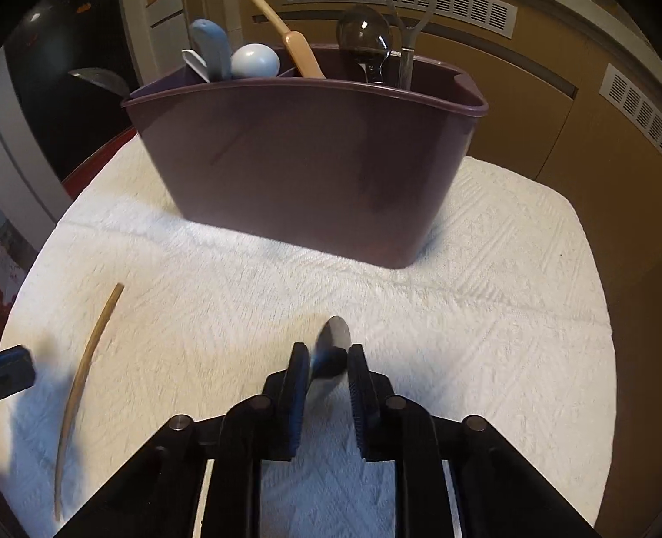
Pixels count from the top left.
Input: Check: pixel (508, 370) nearer than 10 inches to camera? Yes or no?
Output: yes
Input: Check: pixel (262, 238) nearer than 4 inches to camera? Yes or no?
Output: no
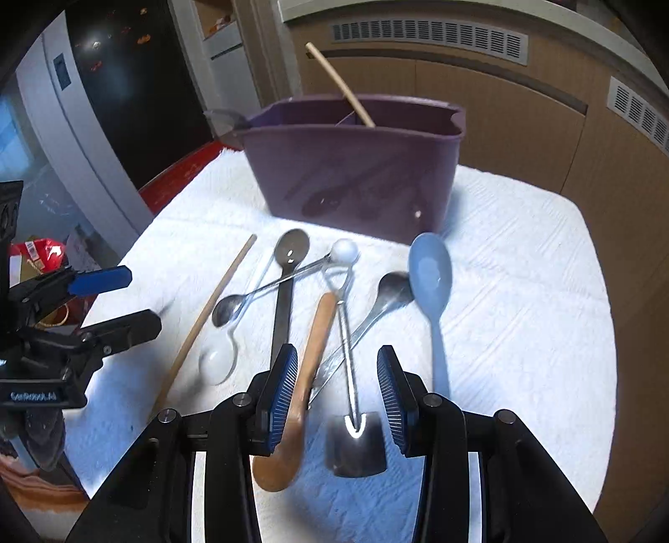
Input: Check: pixel (460, 410) nearer than 1.2 inches to camera? Yes or no?
Output: no
Input: Check: pixel (338, 175) nearer than 6 inches to camera? Yes or no?
Output: no
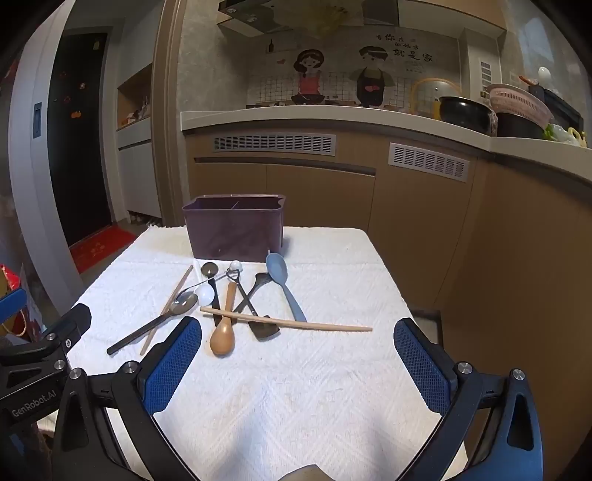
Input: Check: pixel (186, 238) nearer than 44 inches to camera? Yes or no?
Output: yes
Input: Check: pixel (398, 194) nearer than 20 inches to camera? Yes or no?
Output: no
